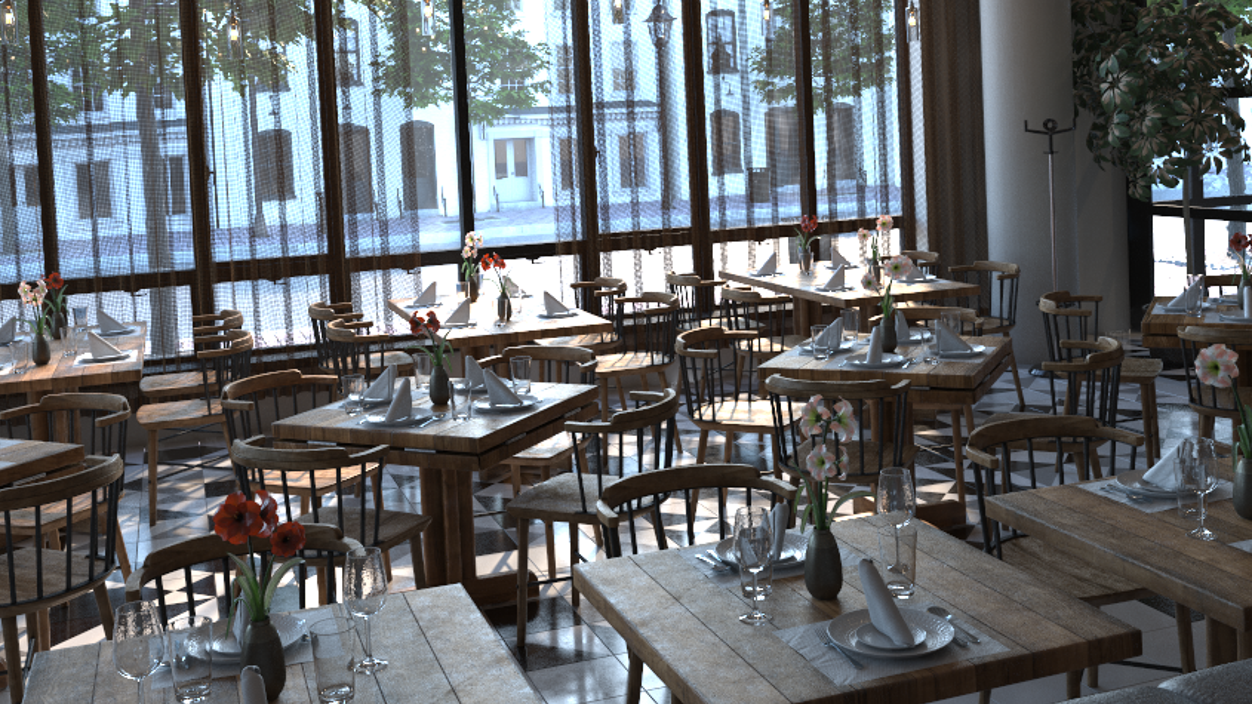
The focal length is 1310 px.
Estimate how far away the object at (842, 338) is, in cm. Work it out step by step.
Opposite edges: (793, 349), (868, 335)
Actual span ≈ 32.0 cm
Apparent span = √((868 - 793)² + (349 - 335)²) = 76 px
Depth = focal length × actual span / apparent span = 1310 × 32.0 / 76 = 551.6 cm
